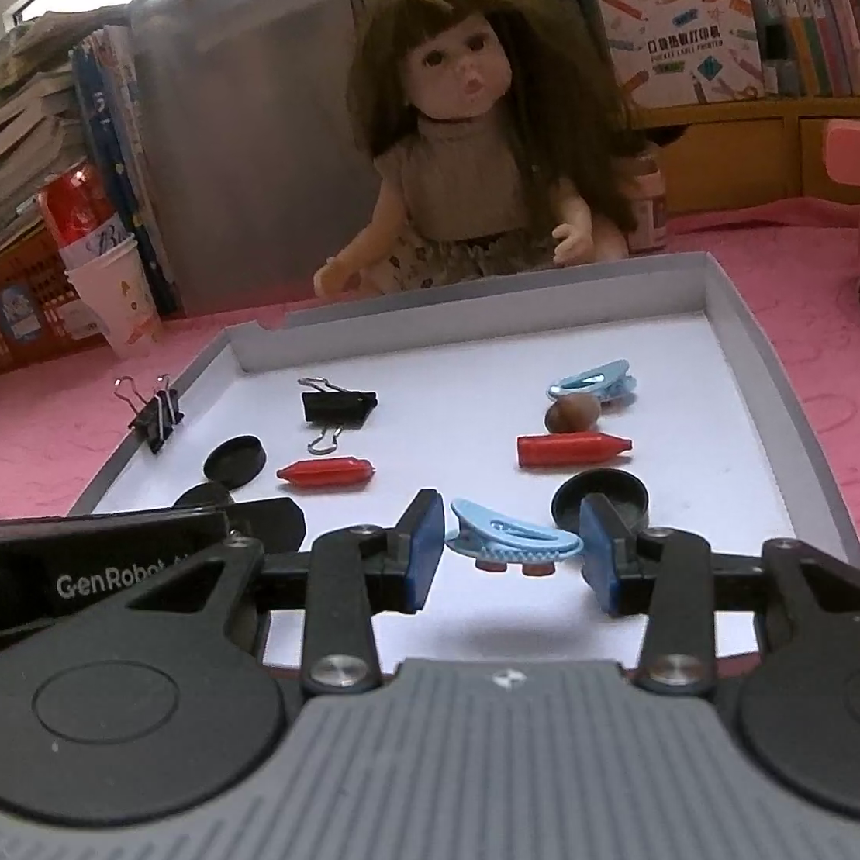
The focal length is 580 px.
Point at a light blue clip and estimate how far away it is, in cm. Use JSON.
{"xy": [509, 537], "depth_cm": 12.1}
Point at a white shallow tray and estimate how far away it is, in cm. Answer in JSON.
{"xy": [735, 329], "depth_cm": 25.2}
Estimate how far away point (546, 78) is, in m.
0.328
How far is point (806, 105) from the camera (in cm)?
37.0
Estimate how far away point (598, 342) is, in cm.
29.9
